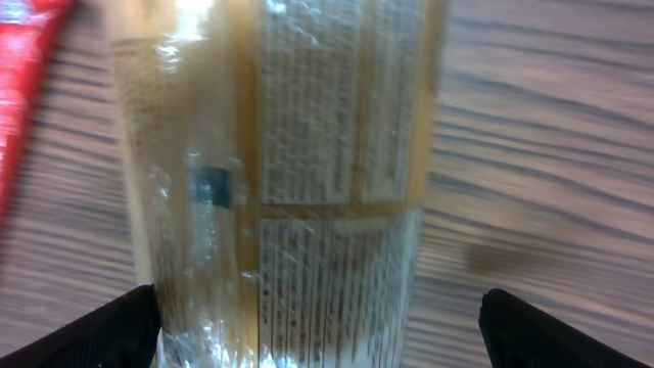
The lateral and vertical move bringing the gripper in line with the slim red stick packet is eight centimetres to the left and eight centimetres up.
Along where the gripper points, the separation between its tips and the slim red stick packet is three centimetres.
